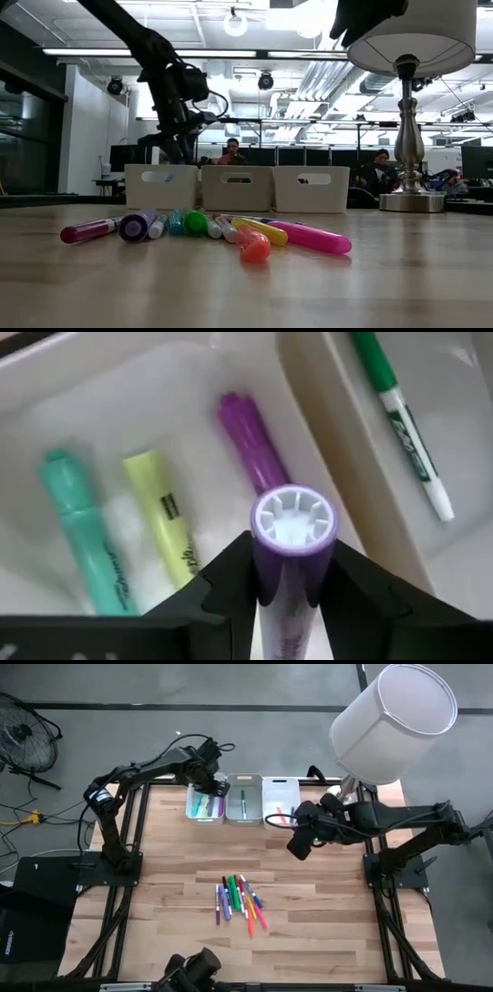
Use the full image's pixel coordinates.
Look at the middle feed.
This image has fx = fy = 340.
vertical aim offset for the white barrel seen at (x=399, y=409), gripper frame: Up: 3.4 centimeters
the yellow highlighter seen at (x=160, y=514) offset left or right: Left: 5.6 centimeters
the white barrel seen at (x=399, y=409) offset left or right: Right: 6.6 centimeters
the teal highlighter seen at (x=84, y=535) distance along gripper axis: 3.9 centimeters
